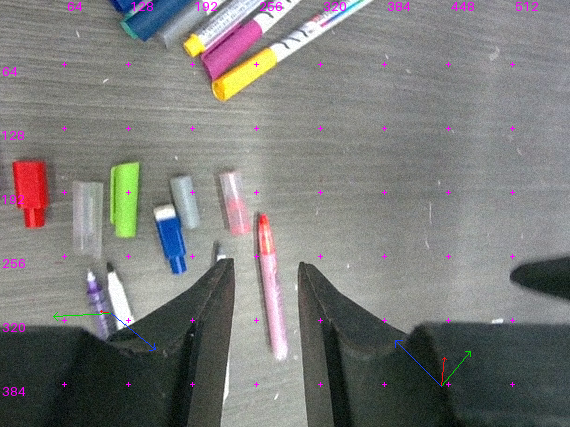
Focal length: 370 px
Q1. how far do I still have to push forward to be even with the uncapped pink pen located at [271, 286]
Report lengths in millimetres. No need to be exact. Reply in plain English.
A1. That'd be 44 mm.

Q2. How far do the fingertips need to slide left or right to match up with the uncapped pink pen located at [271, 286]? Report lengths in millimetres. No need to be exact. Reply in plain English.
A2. About 4 mm right, I think.

